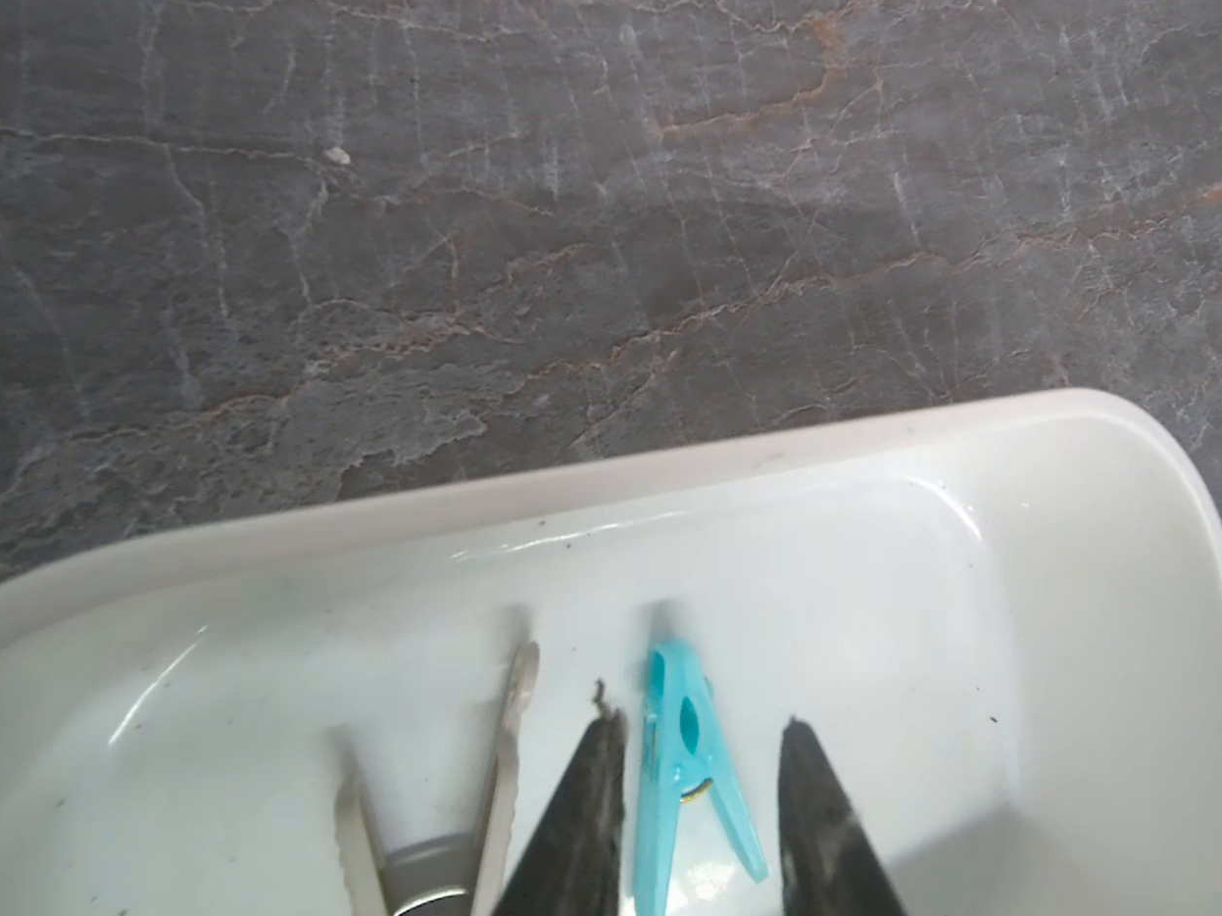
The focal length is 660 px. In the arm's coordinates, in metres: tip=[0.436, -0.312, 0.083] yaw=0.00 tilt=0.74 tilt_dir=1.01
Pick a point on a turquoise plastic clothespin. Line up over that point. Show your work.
Turquoise plastic clothespin: at (658, 795)
Where the gripper would land: (581, 649)
Error right in the image ≈ 0.015 m
Error up in the image ≈ -0.029 m
Image right, in the arm's axes = (cos(yaw), sin(yaw)) = (cos(0.00), sin(0.00)) = (1.000, 0.000)
Image up, in the arm's axes = (-sin(yaw), cos(yaw)) = (0.000, 1.000)
Move = error right × image right + error up × image up = 0.015 × (1.000, 0.000) + (-0.029) × (0.000, 1.000) = (0.015, -0.029) m
New position = tip + move = (0.436, -0.312) + (0.015, -0.029) = (0.451, -0.341) m
Distance to move = √(0.015² + (-0.029)²) = 0.033 m
Lined up before moving (within 0.02 m)? 0.033 ≥ 0.02, so no
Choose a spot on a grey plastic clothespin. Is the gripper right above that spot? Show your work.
Grey plastic clothespin: at (502, 751)
Where the gripper would land: (581, 649)
Error right in the image ≈ -0.017 m
Error up in the image ≈ -0.017 m
Image right, in the arm's axes = (cos(yaw), sin(yaw)) = (cos(0.00), sin(0.00)) = (1.000, 0.000)
Image up, in the arm's axes = (-sin(yaw), cos(yaw)) = (0.000, 1.000)
Move = error right × image right + error up × image up = -0.017 × (1.000, 0.000) + (-0.017) × (0.000, 1.000) = (-0.017, -0.017) m
New position = tip + move = (0.436, -0.312) + (-0.017, -0.017) = (0.419, -0.329) m
Distance to move = √((-0.017)² + (-0.017)²) = 0.024 m
Lined up (within 0.02 m)? 0.024 ≥ 0.02, so no
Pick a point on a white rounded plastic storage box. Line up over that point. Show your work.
White rounded plastic storage box: at (1204, 527)
Where the gripper would land: (581, 649)
Error right in the image ≈ 0.122 m
Error up in the image ≈ 0.025 m
Image right, in the arm's axes = (cos(yaw), sin(yaw)) = (cos(0.00), sin(0.00)) = (1.000, 0.000)
Image up, in the arm's axes = (-sin(yaw), cos(yaw)) = (0.000, 1.000)
Move = error right × image right + error up × image up = 0.122 × (1.000, 0.000) + 0.025 × (0.000, 1.000) = (0.122, 0.025) m
New position = tip + move = (0.436, -0.312) + (0.122, 0.025) = (0.558, -0.287) m
Distance to move = √(0.122² + 0.025²) = 0.125 m
Lined up before moving (within 0.02 m)? 0.125 ≥ 0.02, so no
